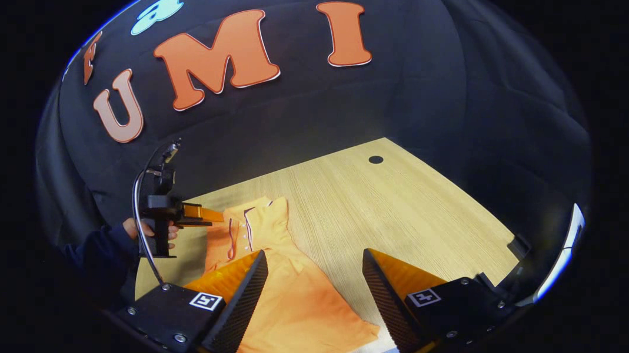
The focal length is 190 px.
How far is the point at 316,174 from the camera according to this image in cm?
64.8

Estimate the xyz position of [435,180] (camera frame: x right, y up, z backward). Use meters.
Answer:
(0.362, -0.015, -0.487)

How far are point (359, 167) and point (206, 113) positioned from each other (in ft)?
1.78

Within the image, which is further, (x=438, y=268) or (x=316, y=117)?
(x=316, y=117)

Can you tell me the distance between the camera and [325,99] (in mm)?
577

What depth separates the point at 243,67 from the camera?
0.43 metres

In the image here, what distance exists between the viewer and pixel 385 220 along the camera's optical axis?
0.42m

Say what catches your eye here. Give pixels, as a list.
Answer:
- dark sleeve (99, 252)

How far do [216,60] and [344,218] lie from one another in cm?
60.6

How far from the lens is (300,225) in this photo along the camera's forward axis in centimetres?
46.8

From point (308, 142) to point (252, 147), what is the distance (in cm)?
20.3

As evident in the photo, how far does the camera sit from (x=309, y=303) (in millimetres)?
274

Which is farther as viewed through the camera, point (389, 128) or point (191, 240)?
point (389, 128)

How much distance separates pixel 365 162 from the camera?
2.112ft

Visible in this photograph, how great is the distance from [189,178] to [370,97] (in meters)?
0.77

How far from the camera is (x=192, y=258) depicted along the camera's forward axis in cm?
40.1

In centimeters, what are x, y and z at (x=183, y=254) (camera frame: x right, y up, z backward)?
(-38.5, -26.2, -41.5)
